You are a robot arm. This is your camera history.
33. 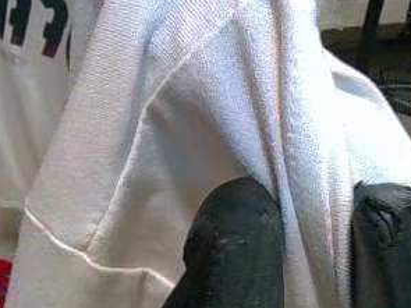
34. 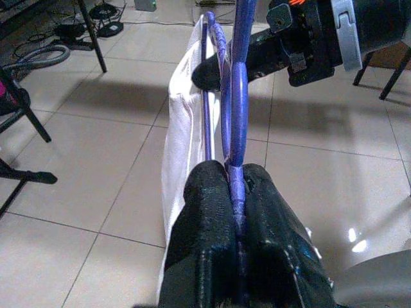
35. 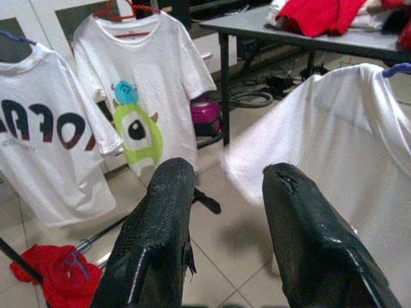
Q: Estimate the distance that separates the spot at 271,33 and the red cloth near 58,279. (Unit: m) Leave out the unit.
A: 0.973
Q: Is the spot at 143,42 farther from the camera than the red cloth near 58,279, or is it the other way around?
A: red cloth near 58,279
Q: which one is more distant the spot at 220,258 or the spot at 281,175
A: spot at 220,258
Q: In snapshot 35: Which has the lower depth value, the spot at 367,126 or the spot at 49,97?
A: spot at 367,126
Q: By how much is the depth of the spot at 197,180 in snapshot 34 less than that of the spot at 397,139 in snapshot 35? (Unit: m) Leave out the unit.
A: 0.215
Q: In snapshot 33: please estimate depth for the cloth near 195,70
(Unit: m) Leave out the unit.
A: 0.101
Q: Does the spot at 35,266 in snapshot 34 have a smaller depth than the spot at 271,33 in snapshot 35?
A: Nope
